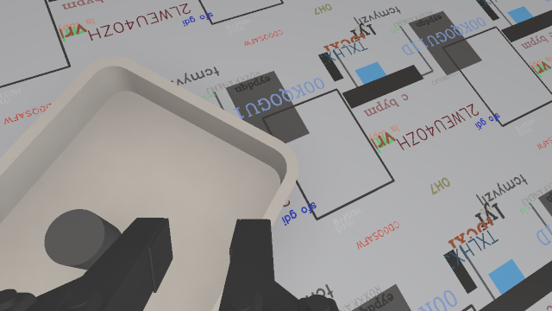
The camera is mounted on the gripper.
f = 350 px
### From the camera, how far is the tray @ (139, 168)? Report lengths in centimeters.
I'd say 20.6 centimeters.

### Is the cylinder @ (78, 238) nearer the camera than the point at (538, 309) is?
Yes.

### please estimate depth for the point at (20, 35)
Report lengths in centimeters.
Its depth is about 23.2 centimeters.

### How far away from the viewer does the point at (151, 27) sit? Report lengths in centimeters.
24.8 centimeters or so.

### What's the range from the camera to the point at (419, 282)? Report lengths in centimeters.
The camera is 20.6 centimeters from the point at (419, 282).

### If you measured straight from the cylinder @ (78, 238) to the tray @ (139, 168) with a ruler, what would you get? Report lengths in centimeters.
roughly 5.7 centimeters

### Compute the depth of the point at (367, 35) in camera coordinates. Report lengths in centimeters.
That's 27.0 centimeters.

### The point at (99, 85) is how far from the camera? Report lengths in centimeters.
20.5 centimeters, roughly.

